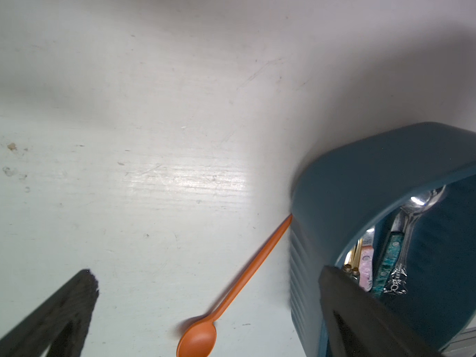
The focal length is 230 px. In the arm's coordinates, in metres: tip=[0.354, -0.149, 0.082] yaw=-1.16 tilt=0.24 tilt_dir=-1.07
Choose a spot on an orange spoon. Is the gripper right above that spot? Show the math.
Orange spoon: at (198, 338)
Spot straight below the gripper: (186, 180)
Gap right in the image ≈ 0.003 m
Gap up in the image ≈ -0.175 m
Image right, in the arm's axes = (cos(yaw), sin(yaw)) = (cos(-1.16), sin(-1.16)) = (0.399, -0.917)
Image up, in the arm's axes = (-sin(yaw), cos(yaw)) = (0.917, 0.399)
Move = gap right · image right + gap up · image up = 0.003 · (0.399, -0.917) + (-0.175) · (0.917, 0.399) = (-0.159, -0.073) m
Goal = tip + move = (0.354, -0.149) + (-0.159, -0.073) = (0.195, -0.222) m
Length of the move = √((-0.159)² + (-0.073)²) = 0.175 m
Lined up (within 0.02 m)? 0.175 ≥ 0.02, so no
